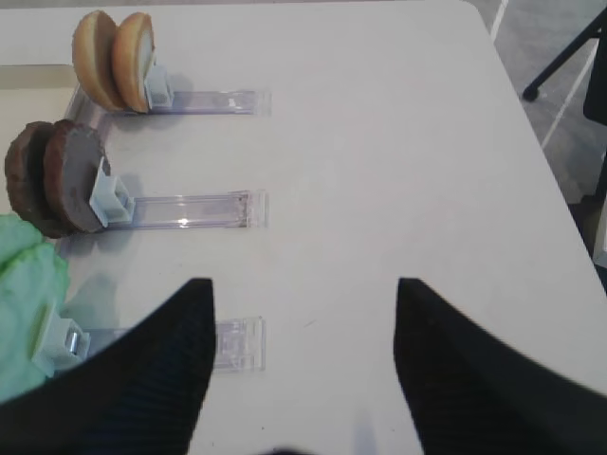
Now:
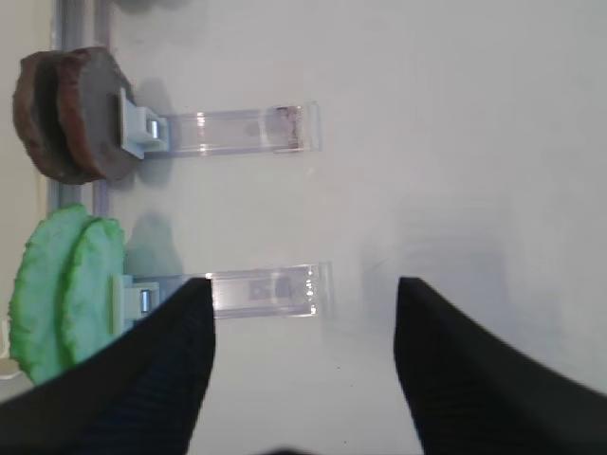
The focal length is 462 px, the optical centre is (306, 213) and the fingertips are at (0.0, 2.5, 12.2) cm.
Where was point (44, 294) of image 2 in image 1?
out of view
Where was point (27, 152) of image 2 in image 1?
[7, 186]
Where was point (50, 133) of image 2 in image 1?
[32, 175]
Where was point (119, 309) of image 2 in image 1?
[43, 334]
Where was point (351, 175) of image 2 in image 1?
[291, 246]
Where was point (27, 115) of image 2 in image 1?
[17, 154]
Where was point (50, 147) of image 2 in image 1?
[29, 185]
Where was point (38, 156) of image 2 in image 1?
[15, 190]
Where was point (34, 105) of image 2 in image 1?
[26, 149]
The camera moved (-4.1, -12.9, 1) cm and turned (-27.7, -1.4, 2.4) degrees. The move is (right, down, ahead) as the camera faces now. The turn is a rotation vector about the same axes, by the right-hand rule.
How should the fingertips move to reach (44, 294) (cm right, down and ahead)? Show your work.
In image 1: out of view, so can't triangulate
Depth by eye ≈ 23.7 cm
Right of the camera ≈ -13.3 cm
Down from the camera ≈ 4.1 cm
Offset = (right, down, depth) - fingertips = (-13.3, 4.1, 23.7) - (0.0, 2.5, 12.2) = (-13.3, 1.6, 11.5) cm
Would closing now pinch that exact spot? no
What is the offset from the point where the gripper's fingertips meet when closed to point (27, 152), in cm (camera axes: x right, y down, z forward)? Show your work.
In image 1: (7, 186)
Lens distortion: small
Without the rotation = (7, 186) rotated by (27.7, 1.4, -2.4) degrees = (-28, -47)
Disparity in y = -47 - 152 = -199 px
Pixels from centre = -47 - 213 = -260 px
Depth = (focal length · move down - pixels from centre · move ahead) / disparity = (462 · (-12.9) - (-260) · 1) / (-199) = (-5959.8 - (-260)) / (-199) = -5699.8 / (-199) = 28.6 cm
Right of the camera ≈ -17.0 cm
Down from the camera ≈ -3.7 cm
Offset = (right, down, depth) - fingertips = (-17.0, -3.7, 28.6) - (0.0, 2.5, 12.2) = (-17.0, -6.2, 16.4) cm
Would closing now pinch that exact spot? no
